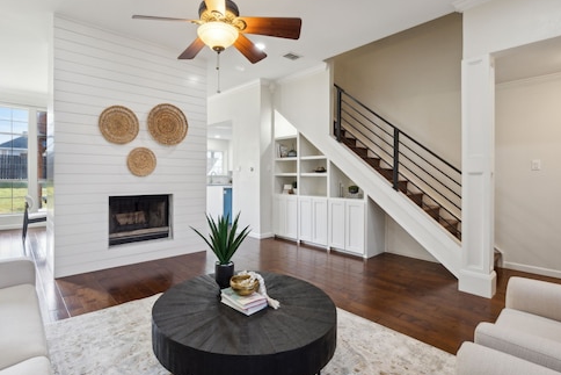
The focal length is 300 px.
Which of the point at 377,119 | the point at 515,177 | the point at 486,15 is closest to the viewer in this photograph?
the point at 486,15

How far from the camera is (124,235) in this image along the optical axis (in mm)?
4050

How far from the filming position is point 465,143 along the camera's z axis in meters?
3.40

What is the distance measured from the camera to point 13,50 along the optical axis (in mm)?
4069

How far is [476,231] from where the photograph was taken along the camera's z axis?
3.40 m

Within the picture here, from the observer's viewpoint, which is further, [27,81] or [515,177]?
[27,81]

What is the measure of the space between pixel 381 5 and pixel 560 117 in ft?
9.03

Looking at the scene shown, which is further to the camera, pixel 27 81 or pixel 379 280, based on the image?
pixel 27 81

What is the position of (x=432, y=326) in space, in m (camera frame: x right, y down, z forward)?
(1.24, 1.14, 2.69)

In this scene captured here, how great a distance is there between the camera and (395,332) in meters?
2.54

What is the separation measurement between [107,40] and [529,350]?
468cm

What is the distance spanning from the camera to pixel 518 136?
4379mm

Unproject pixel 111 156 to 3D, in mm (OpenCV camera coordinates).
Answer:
(-2235, -416, 3735)

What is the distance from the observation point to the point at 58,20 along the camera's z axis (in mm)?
3185

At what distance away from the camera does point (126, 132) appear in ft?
12.5

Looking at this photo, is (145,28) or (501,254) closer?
(145,28)

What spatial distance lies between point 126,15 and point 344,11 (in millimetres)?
2521

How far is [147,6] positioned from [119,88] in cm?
117

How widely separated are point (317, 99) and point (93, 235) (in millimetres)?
4040

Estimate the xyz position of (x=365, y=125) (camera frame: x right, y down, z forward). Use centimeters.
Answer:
(144, -108, 534)

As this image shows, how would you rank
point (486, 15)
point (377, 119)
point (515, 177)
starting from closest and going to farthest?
point (486, 15) → point (515, 177) → point (377, 119)

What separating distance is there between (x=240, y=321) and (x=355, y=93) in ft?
15.9

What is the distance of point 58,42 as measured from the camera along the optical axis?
3.21m
